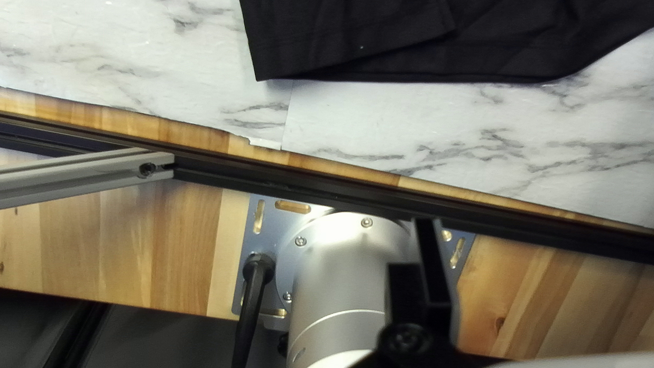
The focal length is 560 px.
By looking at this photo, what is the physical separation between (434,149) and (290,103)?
11.3cm

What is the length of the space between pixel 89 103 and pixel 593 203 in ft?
1.286

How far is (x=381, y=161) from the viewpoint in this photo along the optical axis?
1.398ft

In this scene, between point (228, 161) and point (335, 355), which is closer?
point (335, 355)

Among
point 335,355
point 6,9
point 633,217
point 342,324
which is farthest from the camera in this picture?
point 633,217

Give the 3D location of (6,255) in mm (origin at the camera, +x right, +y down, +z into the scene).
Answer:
(-260, 59, 467)

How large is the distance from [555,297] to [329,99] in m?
0.278

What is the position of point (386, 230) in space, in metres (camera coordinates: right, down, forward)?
(0.047, 0.037, 0.432)

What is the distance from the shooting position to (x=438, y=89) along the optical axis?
1.320 feet

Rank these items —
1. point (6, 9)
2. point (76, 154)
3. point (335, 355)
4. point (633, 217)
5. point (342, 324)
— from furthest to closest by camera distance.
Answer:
point (633, 217) → point (76, 154) → point (6, 9) → point (342, 324) → point (335, 355)

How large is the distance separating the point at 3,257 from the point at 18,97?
14.3 centimetres

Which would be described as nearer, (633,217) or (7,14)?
(7,14)

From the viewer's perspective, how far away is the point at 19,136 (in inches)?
16.08

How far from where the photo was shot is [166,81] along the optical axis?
40.0 cm

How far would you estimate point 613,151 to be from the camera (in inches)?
16.65

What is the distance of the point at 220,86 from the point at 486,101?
191 millimetres

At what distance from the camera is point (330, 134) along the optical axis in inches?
16.39

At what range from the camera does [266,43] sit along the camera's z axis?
1.229 feet

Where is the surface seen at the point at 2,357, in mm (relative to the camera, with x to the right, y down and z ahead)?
(-482, 259, 842)

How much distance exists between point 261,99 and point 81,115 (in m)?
0.130

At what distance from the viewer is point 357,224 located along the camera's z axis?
433mm

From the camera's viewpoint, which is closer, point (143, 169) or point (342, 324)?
point (342, 324)

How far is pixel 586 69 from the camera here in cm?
39.6
